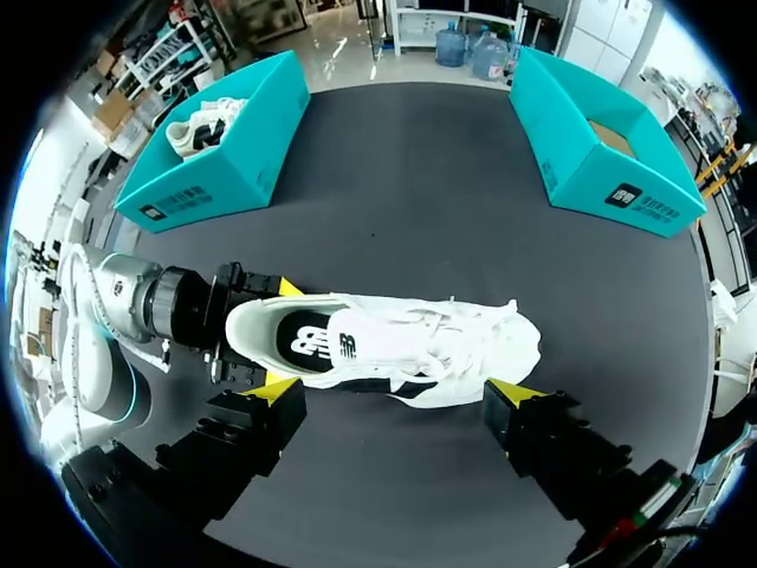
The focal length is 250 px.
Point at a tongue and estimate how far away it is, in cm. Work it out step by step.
Location: (361, 337)
Endpoints: (327, 337), (424, 341)
Size in pixels = sqrt((424 - 327)^2 + (341 - 337)^2) = 97 px
Real size: about 7.5 cm
Distance from the camera = focal length * real size / size in pixels = 250 * 7.5 / 97 = 19.3 cm
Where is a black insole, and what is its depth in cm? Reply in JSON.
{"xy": [301, 334], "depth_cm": 23.8}
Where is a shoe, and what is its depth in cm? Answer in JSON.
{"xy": [427, 354], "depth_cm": 18.6}
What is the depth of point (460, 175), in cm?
31.8
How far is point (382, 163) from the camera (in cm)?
33.1
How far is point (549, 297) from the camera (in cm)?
27.1
